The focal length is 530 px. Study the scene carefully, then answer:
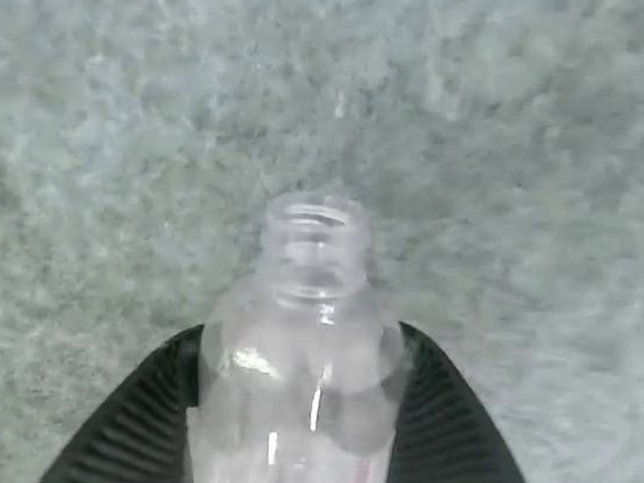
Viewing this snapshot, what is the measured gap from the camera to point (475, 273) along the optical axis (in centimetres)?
14.9

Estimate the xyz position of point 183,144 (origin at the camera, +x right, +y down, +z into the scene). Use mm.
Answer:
(-34, -24, 132)

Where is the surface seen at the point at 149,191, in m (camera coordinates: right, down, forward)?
(-0.044, -0.013, 0.136)

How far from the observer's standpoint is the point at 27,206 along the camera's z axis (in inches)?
5.32

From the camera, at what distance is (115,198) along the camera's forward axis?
0.14 m

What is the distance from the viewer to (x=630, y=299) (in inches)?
6.08

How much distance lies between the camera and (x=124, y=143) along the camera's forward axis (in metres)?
0.13

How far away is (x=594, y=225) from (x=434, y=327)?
0.05 metres

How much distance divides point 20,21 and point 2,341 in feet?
0.28

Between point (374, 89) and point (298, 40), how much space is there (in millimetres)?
22

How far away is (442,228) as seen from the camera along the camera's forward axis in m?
0.14

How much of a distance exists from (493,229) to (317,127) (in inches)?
2.18

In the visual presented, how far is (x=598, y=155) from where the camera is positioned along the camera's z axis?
5.50 inches

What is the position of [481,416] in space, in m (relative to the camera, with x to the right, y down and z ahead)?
(0.030, 0.033, 0.098)

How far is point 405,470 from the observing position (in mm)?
89

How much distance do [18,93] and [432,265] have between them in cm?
11.3

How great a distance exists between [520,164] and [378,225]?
0.131ft

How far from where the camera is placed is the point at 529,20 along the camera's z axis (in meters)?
0.13
